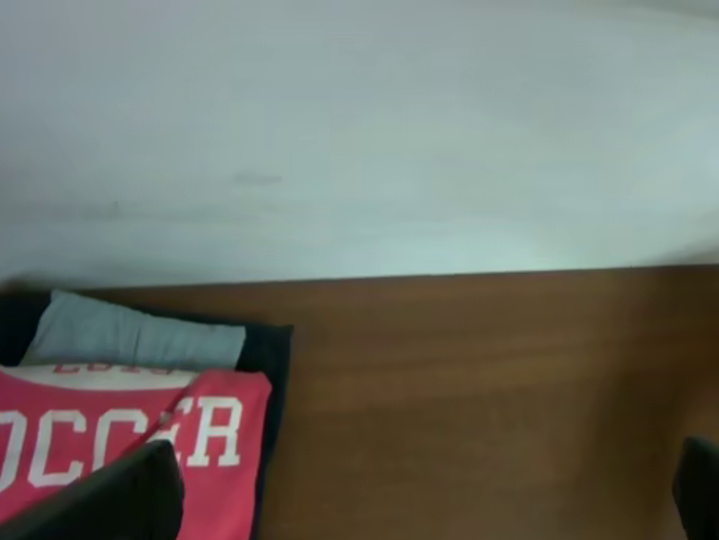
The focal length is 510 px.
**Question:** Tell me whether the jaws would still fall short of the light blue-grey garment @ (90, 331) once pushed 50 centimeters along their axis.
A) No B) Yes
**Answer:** A

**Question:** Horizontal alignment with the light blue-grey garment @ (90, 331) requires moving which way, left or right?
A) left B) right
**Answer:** A

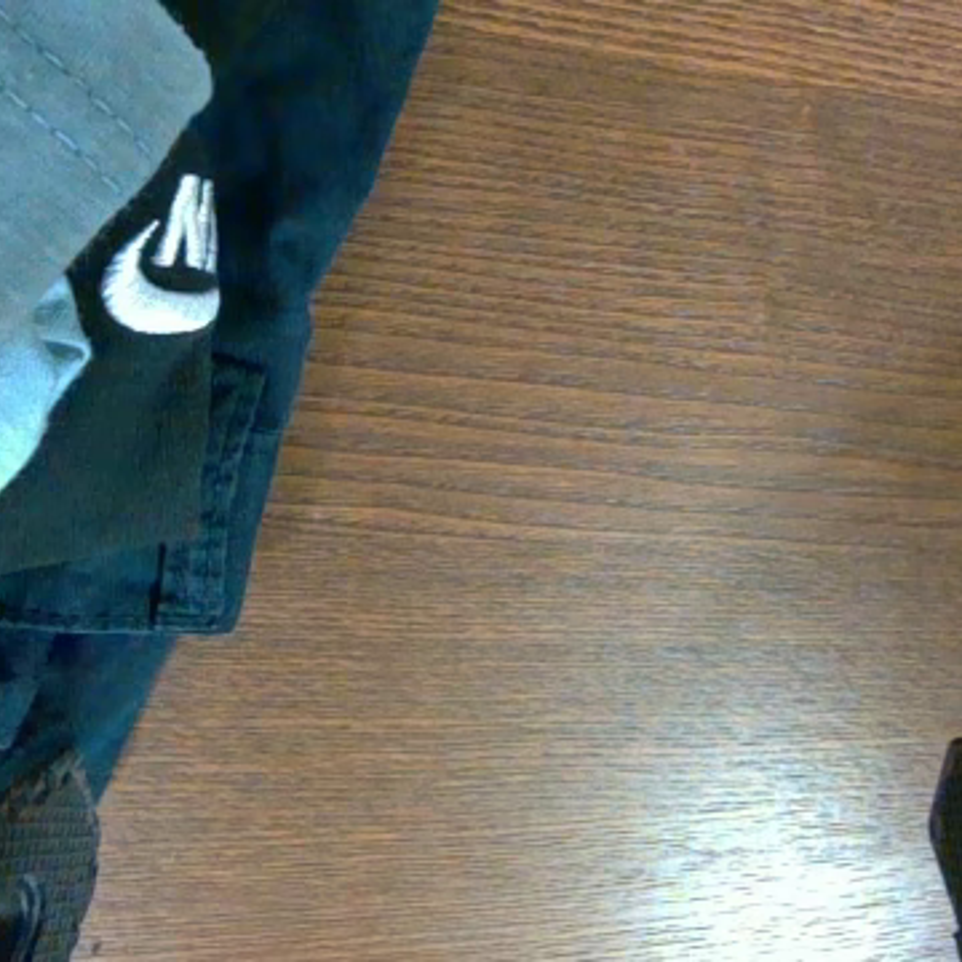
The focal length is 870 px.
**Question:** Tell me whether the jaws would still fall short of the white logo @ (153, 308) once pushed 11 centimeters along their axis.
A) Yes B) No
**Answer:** B

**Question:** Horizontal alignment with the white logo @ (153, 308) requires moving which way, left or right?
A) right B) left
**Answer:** B

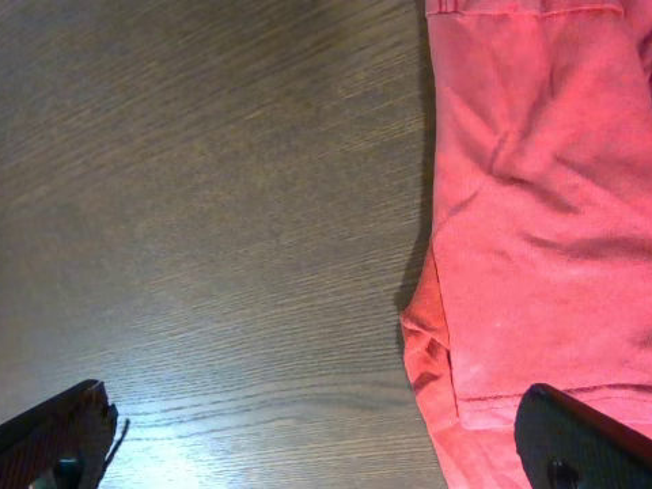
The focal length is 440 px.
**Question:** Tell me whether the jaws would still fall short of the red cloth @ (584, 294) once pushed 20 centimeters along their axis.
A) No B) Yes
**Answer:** A

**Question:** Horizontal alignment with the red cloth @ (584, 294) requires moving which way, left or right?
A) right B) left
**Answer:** A

